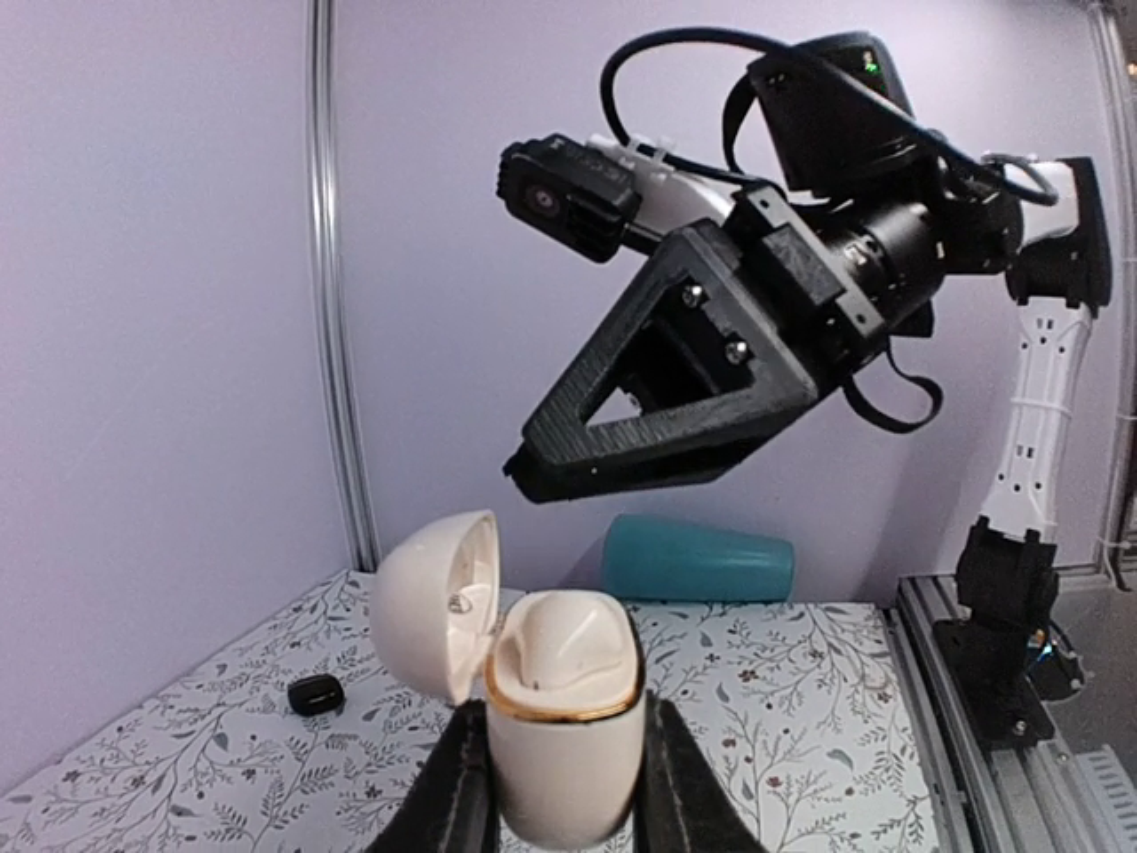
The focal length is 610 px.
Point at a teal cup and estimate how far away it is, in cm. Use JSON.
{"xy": [697, 557], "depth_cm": 65.2}
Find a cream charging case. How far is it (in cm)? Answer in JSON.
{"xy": [564, 722], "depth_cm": 6.6}
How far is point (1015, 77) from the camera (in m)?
0.478
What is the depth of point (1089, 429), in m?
0.528
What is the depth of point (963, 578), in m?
0.410
